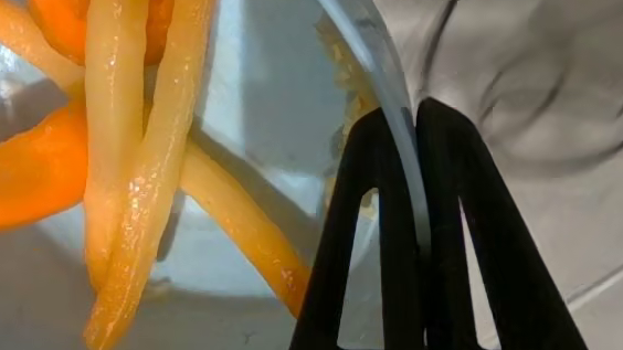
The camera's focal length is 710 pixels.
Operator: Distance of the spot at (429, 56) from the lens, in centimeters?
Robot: 59.2
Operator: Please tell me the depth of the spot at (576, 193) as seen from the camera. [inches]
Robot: 27.1
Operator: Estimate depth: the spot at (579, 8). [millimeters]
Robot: 563
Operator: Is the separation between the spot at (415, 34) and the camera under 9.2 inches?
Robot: no
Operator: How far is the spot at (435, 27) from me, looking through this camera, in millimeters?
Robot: 575
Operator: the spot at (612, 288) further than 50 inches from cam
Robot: no
